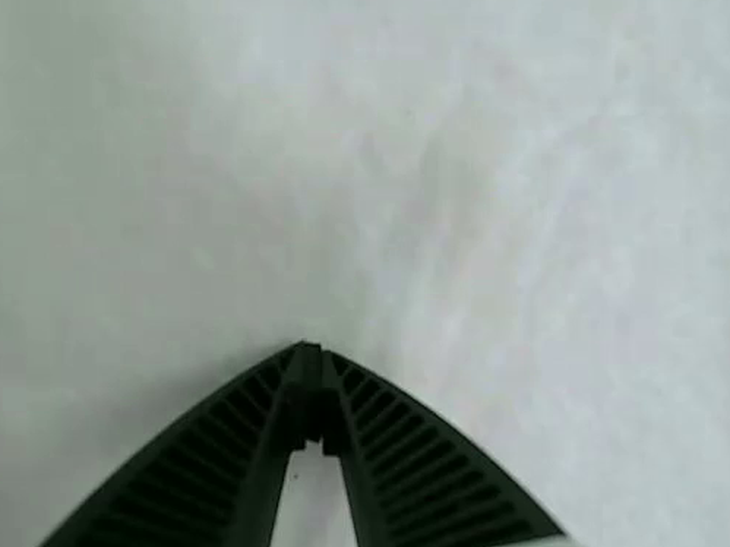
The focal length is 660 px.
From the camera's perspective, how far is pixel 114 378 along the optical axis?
139 millimetres

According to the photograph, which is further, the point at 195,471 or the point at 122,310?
the point at 122,310

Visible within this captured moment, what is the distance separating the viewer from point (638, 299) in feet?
0.47

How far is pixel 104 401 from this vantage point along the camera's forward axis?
140 millimetres

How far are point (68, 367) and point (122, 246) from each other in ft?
0.09

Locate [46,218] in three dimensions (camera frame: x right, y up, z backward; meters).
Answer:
(-0.067, 0.011, -0.137)

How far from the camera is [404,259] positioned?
14.0 cm

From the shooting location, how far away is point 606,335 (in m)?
0.14

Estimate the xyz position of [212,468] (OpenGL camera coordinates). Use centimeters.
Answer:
(-2.2, -2.8, -9.5)

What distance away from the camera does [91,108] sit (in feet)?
0.44

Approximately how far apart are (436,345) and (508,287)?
2.0 centimetres

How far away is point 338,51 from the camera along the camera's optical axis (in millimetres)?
134

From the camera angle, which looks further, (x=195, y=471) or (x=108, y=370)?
(x=108, y=370)

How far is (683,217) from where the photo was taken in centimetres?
14.5

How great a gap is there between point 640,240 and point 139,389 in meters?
0.11

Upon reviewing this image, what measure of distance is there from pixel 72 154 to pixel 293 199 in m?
0.05

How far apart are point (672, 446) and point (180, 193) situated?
0.12 m

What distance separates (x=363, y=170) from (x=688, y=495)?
100mm

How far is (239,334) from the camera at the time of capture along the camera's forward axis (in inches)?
5.43

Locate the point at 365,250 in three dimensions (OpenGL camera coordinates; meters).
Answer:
(0.000, 0.005, -0.139)
